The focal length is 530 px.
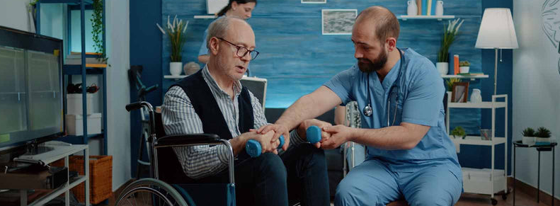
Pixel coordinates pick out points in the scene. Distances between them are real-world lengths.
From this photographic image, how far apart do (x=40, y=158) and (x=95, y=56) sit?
1.39 metres

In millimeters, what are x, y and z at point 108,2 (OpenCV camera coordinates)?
(-1473, -865, 4621)

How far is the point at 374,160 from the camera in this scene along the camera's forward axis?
2.14 m

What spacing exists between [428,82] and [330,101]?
41 cm

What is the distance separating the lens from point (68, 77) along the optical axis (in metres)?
4.14

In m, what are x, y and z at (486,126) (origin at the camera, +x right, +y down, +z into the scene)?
(2.06, 0.23, 5.22)

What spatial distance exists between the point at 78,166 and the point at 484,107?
3.25 metres

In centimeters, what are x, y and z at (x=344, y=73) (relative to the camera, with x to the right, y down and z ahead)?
(28, -13, 227)

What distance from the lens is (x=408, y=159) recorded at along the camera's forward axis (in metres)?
2.02

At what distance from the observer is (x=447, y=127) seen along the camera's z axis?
14.7 feet

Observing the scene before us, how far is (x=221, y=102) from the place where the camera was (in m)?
2.07

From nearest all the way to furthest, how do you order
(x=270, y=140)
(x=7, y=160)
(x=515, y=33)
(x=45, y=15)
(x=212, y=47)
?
1. (x=270, y=140)
2. (x=212, y=47)
3. (x=7, y=160)
4. (x=45, y=15)
5. (x=515, y=33)

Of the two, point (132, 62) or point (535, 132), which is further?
point (132, 62)

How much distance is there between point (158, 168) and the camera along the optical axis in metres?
1.92

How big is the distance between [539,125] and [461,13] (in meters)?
1.34

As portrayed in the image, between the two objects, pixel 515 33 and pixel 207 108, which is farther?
pixel 515 33

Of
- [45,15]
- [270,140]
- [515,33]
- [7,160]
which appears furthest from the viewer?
[515,33]

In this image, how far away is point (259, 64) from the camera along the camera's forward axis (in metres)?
5.22

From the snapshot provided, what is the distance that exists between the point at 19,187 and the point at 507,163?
441 cm

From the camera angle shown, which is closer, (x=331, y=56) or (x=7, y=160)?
(x=7, y=160)

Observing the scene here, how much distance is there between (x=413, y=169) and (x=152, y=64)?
3769 millimetres

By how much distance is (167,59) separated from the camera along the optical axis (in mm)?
5220

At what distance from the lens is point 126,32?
16.9ft
